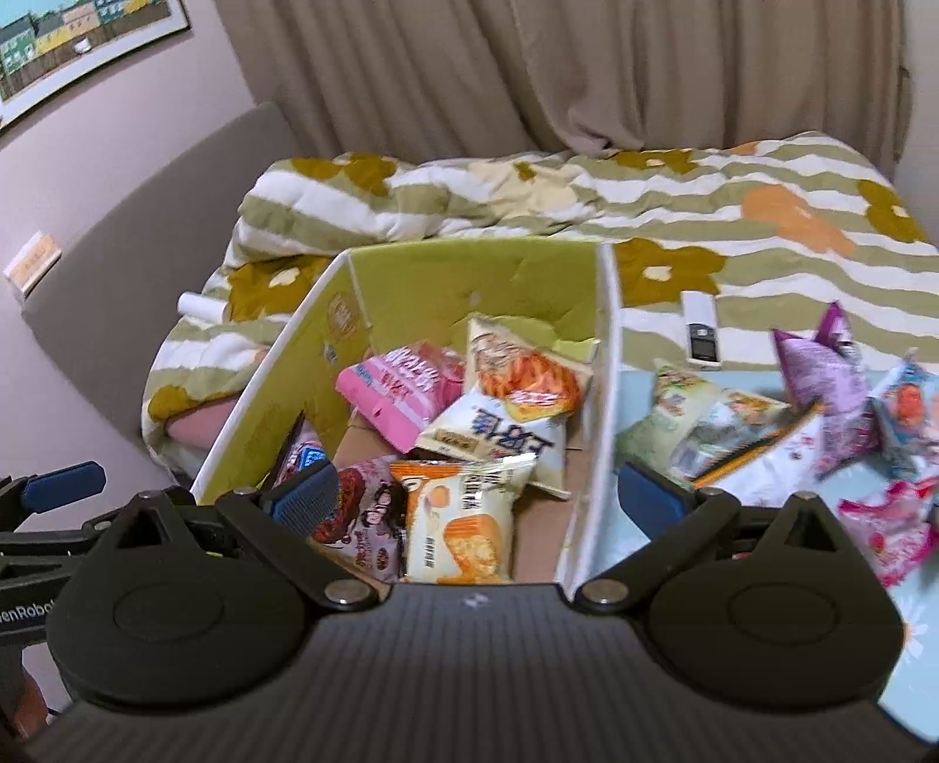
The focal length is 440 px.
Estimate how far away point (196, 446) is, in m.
0.727
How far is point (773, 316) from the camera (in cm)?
58.7
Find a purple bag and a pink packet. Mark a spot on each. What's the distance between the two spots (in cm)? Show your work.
Purple bag: at (823, 369), depth ≈ 25.4 cm
Pink packet: at (402, 388), depth ≈ 34.7 cm
Offset across the image ≈ 32.2 cm
Depth offset = 34.7 - 25.4 = 9.3 cm
Distance = sqrt(offset across the image^2 + depth offset^2) = sqrt(32.2^2 + 9.3^2) = 33.5 cm
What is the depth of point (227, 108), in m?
1.137
